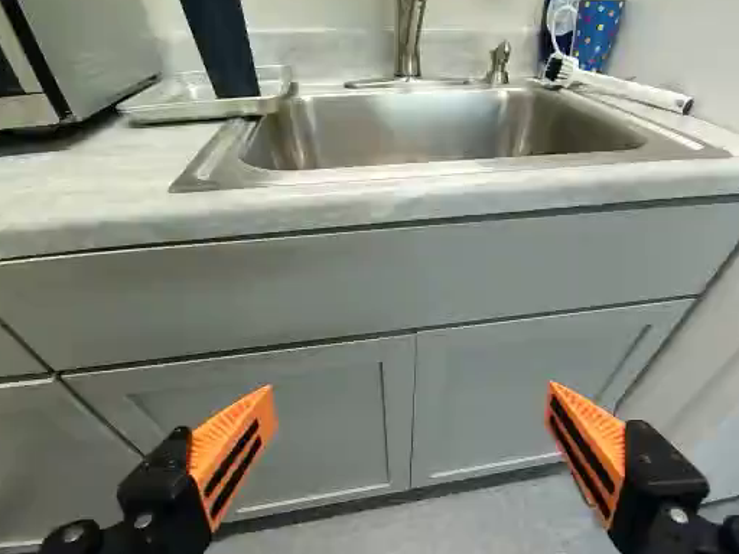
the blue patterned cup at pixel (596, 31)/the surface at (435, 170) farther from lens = The blue patterned cup at pixel (596, 31).
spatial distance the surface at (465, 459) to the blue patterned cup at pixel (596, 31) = 36.9 in.
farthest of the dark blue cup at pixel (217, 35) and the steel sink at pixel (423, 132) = The steel sink.
